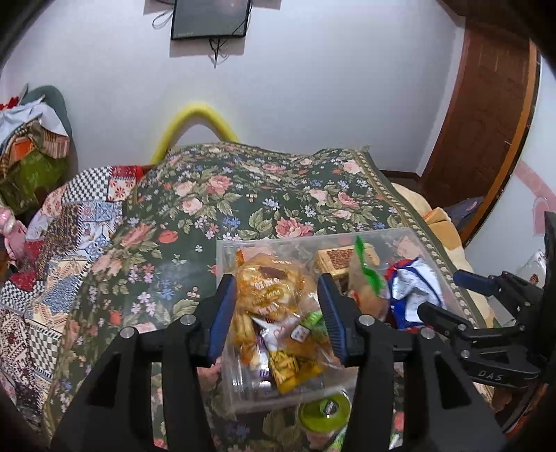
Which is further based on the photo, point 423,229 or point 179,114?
point 179,114

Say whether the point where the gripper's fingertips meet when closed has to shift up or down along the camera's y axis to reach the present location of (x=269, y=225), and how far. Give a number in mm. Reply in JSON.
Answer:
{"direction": "up", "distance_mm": 33}

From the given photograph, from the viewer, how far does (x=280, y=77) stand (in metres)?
1.05

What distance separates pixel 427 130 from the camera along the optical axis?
1.58m

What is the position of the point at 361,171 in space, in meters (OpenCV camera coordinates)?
(0.212, -0.135, 0.509)

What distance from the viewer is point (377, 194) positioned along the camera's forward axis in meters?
0.45

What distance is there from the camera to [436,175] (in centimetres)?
167.3

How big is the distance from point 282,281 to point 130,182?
69.3 cm

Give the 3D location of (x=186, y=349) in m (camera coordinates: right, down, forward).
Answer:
(-0.032, 0.044, 0.061)

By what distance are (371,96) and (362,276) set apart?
5.193 ft

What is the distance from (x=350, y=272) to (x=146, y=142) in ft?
4.43

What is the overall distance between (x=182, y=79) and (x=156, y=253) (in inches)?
44.27

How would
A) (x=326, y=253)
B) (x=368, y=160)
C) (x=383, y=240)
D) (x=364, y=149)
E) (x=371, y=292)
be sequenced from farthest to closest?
(x=364, y=149), (x=368, y=160), (x=383, y=240), (x=326, y=253), (x=371, y=292)

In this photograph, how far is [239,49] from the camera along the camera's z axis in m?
0.87

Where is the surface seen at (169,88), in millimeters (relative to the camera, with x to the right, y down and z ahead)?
(-609, -759, 899)

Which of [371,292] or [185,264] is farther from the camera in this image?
[185,264]

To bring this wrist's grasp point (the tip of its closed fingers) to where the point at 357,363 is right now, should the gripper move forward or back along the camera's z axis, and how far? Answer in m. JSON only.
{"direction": "back", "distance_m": 0.069}

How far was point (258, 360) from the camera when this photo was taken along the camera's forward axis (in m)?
0.17

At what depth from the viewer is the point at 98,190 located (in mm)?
527

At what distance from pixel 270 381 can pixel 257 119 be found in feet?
4.33

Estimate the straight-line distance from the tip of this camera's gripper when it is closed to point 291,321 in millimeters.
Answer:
49

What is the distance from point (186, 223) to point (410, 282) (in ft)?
0.99

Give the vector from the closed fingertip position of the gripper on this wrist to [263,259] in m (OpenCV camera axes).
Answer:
(-0.013, -0.003, 0.059)

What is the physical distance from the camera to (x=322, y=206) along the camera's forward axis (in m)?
0.40

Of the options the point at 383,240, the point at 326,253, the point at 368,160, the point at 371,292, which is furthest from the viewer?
the point at 368,160

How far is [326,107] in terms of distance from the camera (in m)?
1.25

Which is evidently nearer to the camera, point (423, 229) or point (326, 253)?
point (326, 253)
